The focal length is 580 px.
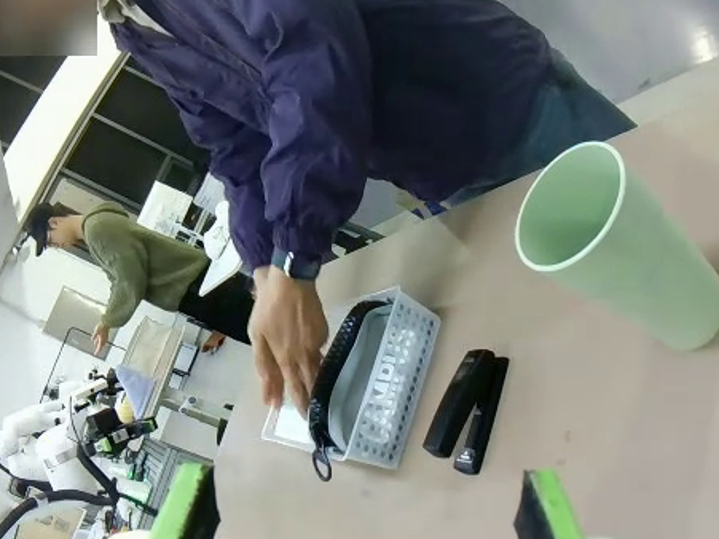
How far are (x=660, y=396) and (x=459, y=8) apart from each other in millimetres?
520

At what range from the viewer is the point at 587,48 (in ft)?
7.354

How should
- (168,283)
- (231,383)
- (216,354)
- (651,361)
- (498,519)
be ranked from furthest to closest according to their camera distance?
(216,354)
(231,383)
(168,283)
(498,519)
(651,361)

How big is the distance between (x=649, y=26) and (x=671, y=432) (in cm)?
211.0

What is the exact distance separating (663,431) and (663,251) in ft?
0.468

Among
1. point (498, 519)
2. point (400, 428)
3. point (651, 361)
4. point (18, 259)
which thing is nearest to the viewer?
point (651, 361)

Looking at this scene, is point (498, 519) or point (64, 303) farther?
point (64, 303)

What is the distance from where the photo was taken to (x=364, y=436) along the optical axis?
606mm

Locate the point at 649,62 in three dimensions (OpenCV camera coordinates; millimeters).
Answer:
(1074, -772, 1859)

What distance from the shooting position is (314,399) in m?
0.646

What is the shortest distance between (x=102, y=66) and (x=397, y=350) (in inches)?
268.08

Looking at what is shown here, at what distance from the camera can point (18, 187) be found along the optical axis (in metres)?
5.588

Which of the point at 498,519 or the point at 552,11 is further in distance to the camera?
the point at 552,11

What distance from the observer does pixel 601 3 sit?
2.268m

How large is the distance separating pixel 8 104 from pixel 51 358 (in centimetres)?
282.8

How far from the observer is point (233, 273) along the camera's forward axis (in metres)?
2.000

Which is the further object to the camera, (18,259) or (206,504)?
(18,259)

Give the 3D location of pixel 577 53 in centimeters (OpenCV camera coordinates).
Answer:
(95.8, -95.0, 228.5)

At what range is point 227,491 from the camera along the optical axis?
107.7cm

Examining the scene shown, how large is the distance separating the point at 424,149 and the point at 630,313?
1.528 ft

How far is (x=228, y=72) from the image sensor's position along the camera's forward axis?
744 millimetres

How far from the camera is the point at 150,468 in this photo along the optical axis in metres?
2.351

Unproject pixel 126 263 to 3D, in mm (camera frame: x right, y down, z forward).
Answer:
(-1003, -32, 2349)
